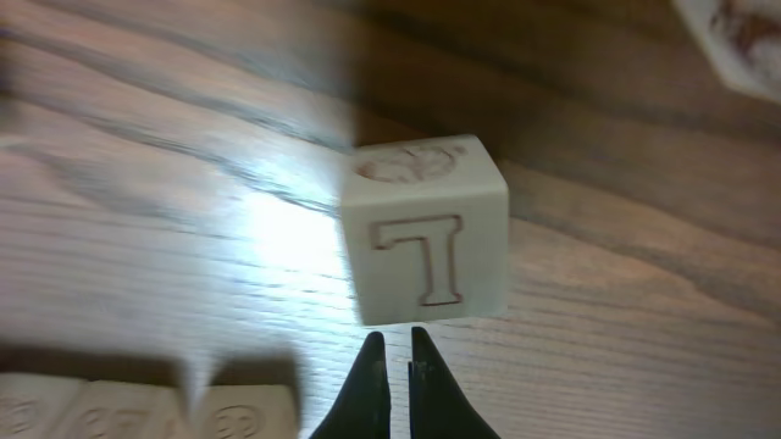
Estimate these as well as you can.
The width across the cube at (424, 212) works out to 30mm.
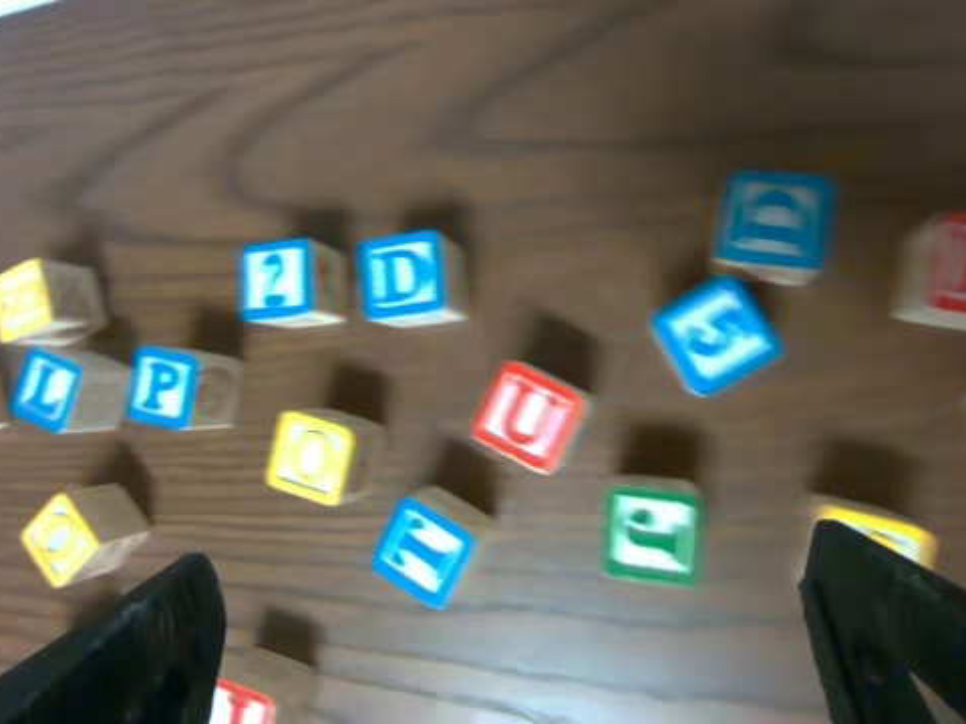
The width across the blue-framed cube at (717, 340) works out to 32mm.
